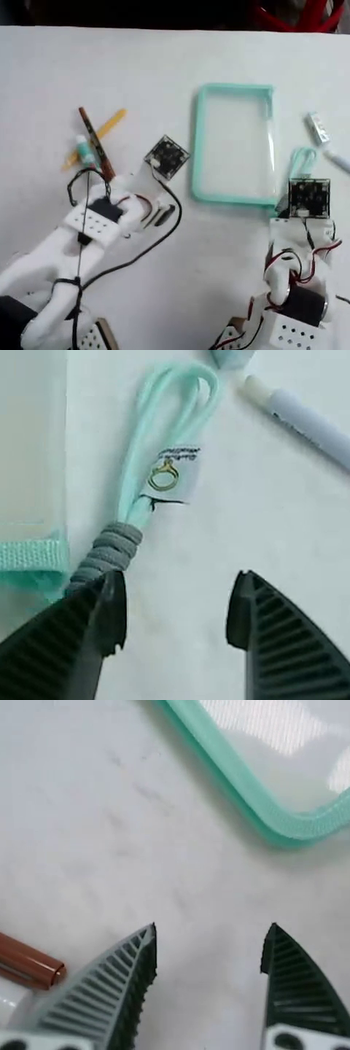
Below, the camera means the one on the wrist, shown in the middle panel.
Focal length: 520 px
Answer this for the image: pixel x=162, y=690 closer to the camera than pixel x=301, y=455?
Yes
How far back is pixel x=331, y=443 relative to pixel x=147, y=690, as seen by the camera (cm)?
Approximately 6.6 cm
Which one is less deep in the scene, pixel x=288, y=504 or pixel x=228, y=699?
Pixel x=228, y=699
If I'm looking through this camera, how far away is pixel x=263, y=552 (cm)?
Approximately 23.7 cm
